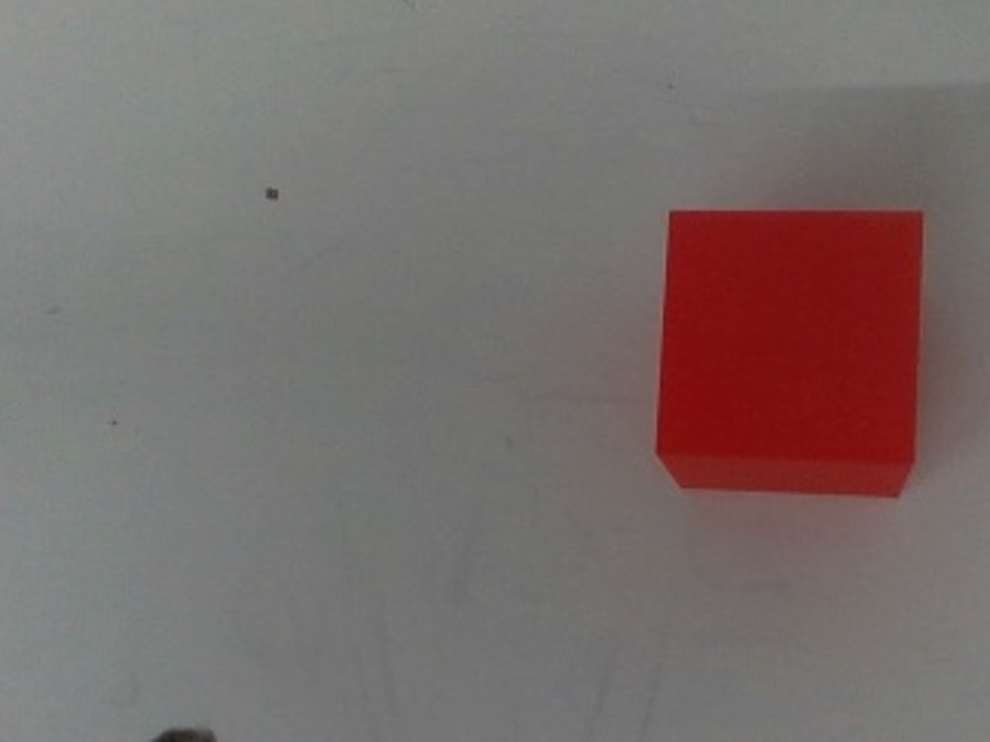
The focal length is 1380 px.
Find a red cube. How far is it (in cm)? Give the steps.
Pixel: (789, 282)
Edges: (664, 345), (914, 354)
Size in the image = sqrt((914 - 664)^2 + (354 - 345)^2) = 250 px
Real size: about 4.7 cm
Depth = focal length * real size / size in the image = 1380 * 4.7 / 250 = 25.9 cm
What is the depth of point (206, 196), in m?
0.344
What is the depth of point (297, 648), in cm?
31.9
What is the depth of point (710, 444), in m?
0.260
